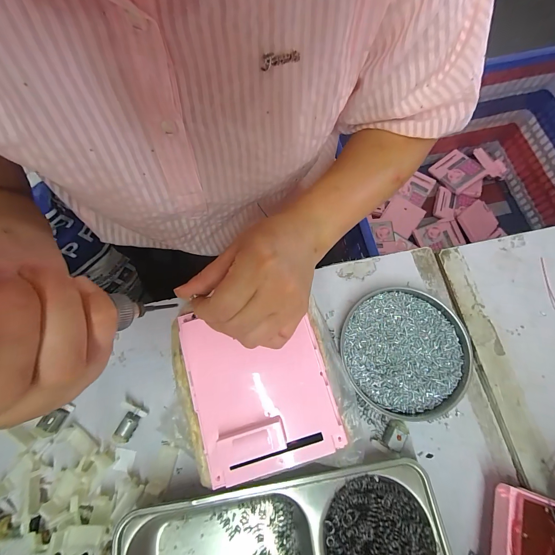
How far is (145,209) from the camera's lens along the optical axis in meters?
0.246

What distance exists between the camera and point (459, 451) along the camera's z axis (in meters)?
0.295

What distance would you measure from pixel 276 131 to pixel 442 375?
0.296 metres

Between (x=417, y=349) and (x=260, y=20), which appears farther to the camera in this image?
(x=417, y=349)

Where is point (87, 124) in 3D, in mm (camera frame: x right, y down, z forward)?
(-122, -98, 180)

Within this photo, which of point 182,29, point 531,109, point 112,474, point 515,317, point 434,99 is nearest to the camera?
point 182,29

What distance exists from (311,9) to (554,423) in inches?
17.05

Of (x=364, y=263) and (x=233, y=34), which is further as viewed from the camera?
(x=364, y=263)

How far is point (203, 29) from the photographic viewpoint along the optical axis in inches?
6.59

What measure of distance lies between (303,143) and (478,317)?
277mm

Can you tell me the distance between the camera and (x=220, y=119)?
0.708ft

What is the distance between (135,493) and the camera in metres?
0.277

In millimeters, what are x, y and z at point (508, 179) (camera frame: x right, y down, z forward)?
(911, -387, 1104)

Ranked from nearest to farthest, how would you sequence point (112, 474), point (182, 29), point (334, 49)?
point (182, 29)
point (334, 49)
point (112, 474)

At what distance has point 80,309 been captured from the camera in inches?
4.67

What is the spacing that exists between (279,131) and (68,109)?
144 mm

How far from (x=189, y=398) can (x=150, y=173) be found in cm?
20.7

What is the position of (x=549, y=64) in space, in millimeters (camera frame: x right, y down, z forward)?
(835, -651, 860)

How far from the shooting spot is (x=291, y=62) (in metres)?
0.199

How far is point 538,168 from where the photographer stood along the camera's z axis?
3.311 ft

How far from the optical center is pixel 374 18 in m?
0.185

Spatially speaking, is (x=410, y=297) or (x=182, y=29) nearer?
(x=182, y=29)

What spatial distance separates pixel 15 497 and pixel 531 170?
153.9cm
